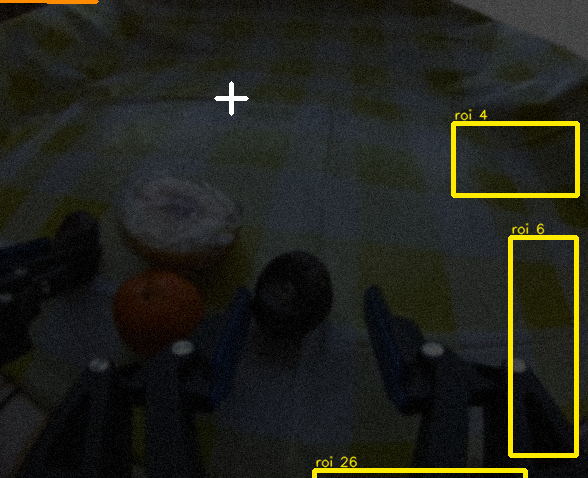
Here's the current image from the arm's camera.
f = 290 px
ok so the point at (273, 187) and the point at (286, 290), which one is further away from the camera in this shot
the point at (273, 187)

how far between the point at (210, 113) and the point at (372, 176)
17.1 cm

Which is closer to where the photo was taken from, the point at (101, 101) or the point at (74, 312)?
the point at (74, 312)

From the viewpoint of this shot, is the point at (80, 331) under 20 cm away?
yes

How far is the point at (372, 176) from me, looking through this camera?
20.9 cm

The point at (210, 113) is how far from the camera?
26.1 cm

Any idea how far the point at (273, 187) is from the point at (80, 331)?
15.2 cm

